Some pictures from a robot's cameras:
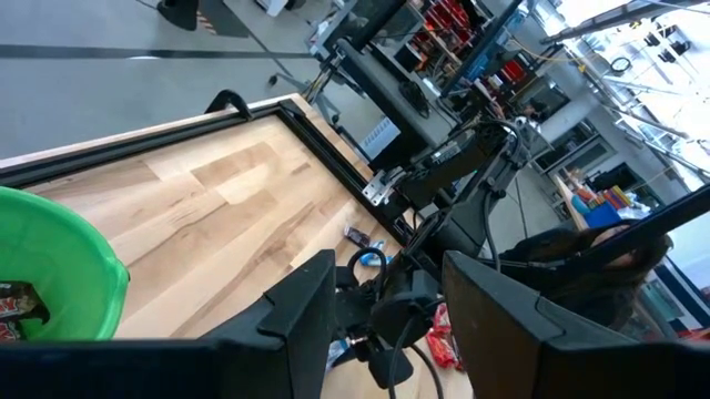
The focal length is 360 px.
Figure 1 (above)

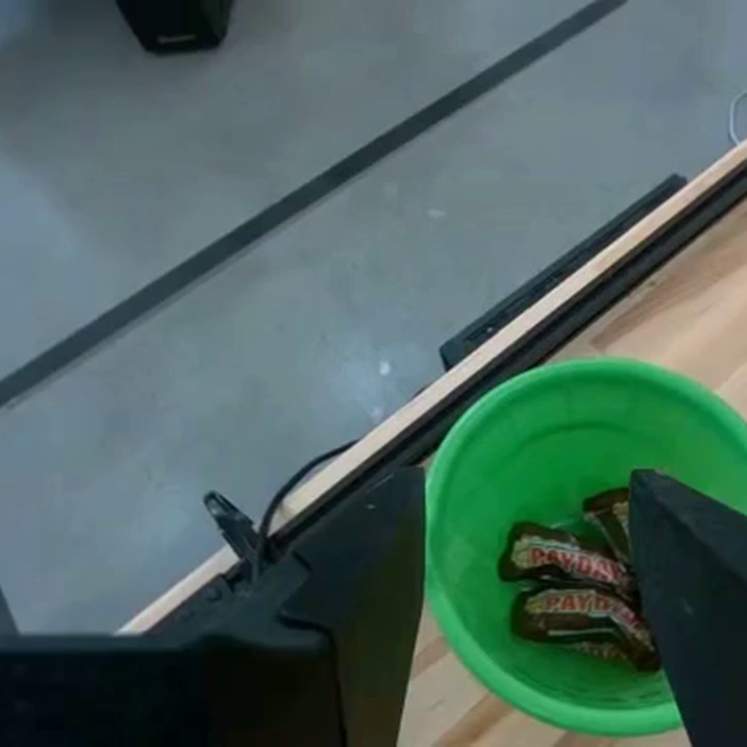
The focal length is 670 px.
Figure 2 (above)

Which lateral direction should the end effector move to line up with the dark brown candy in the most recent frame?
Right.

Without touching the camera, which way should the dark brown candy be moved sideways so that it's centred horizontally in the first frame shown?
Right.

